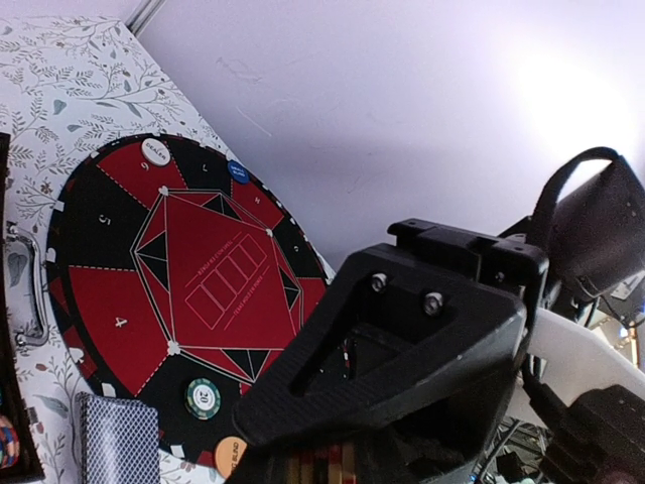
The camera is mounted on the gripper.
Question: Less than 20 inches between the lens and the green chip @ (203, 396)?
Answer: Yes.

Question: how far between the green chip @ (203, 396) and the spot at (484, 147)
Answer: 23.7 inches.

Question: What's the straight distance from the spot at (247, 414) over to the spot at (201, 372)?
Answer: 11.3 inches.

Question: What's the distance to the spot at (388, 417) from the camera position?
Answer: 2.9 inches.

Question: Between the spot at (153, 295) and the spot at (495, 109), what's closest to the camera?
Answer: The spot at (153, 295).

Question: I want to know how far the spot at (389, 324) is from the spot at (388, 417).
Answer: 1.5 inches.

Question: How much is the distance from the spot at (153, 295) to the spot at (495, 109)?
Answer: 24.2 inches.

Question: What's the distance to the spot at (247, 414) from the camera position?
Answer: 3.0 inches.

